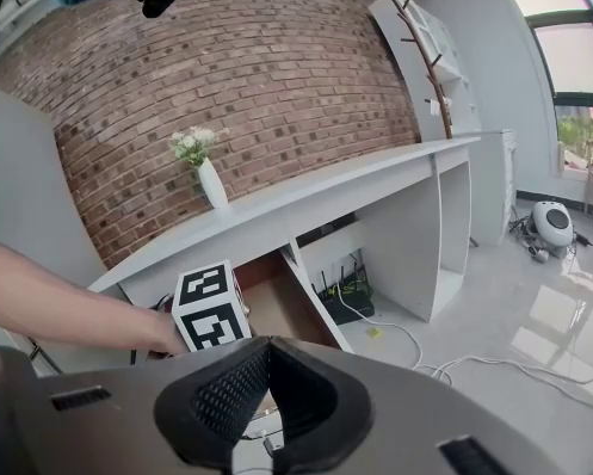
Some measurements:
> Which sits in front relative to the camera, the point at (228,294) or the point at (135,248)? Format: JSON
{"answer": "point at (228,294)"}
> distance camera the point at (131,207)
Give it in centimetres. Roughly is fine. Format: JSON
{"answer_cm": 59}
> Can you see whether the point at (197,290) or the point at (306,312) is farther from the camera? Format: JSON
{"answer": "point at (306,312)"}
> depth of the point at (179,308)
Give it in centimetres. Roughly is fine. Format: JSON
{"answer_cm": 14}
